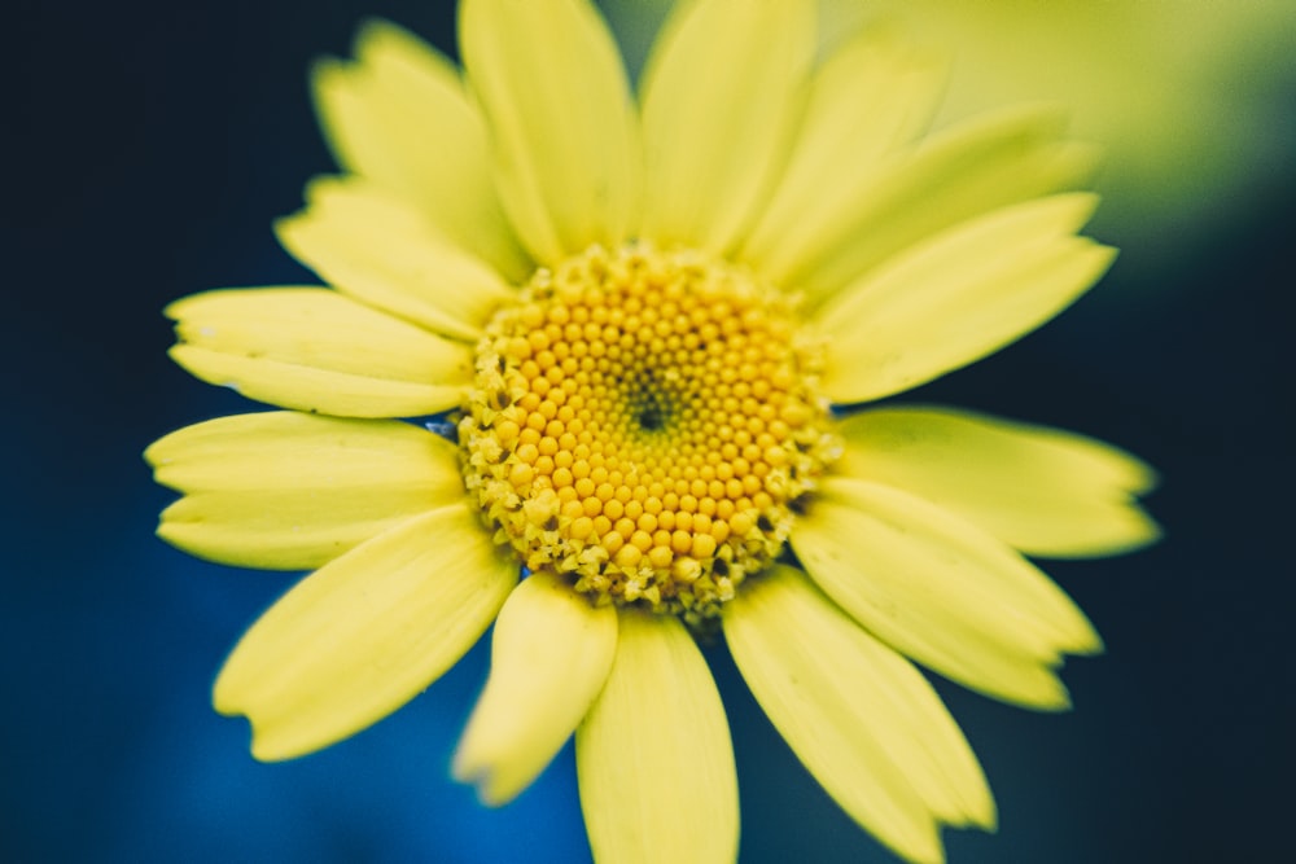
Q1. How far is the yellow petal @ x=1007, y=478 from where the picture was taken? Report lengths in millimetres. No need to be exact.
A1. 62

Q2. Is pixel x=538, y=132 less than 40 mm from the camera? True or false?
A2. false

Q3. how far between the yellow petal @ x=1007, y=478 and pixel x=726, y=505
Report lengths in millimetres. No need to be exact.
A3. 12

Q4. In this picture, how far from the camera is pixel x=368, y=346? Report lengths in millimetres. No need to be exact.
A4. 62

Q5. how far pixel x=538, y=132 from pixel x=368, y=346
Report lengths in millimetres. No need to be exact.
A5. 11

